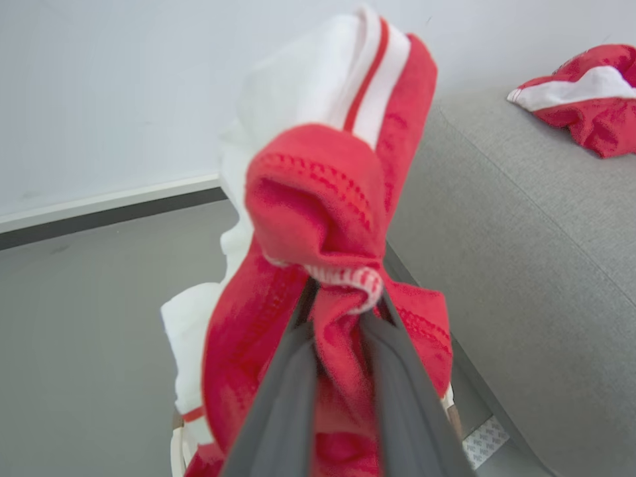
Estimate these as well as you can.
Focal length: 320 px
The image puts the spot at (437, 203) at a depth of 0.446 m.
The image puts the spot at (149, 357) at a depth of 0.500 m.
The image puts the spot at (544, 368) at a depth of 0.352 m.
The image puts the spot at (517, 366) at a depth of 0.383 m.
